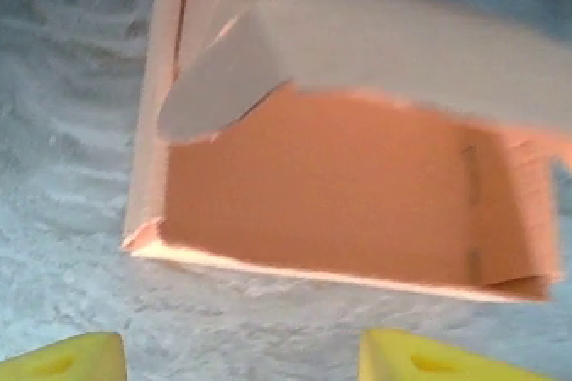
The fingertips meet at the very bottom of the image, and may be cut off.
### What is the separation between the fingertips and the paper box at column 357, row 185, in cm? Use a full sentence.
The straight-line distance between the gripper tips and the paper box at column 357, row 185 is 17.8 centimeters.

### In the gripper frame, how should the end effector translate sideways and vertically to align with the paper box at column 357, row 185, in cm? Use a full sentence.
To center the paper box at column 357, row 185 on the tool axis, the gripper moves 4.8 centimeters right and 6.6 centimeters down.

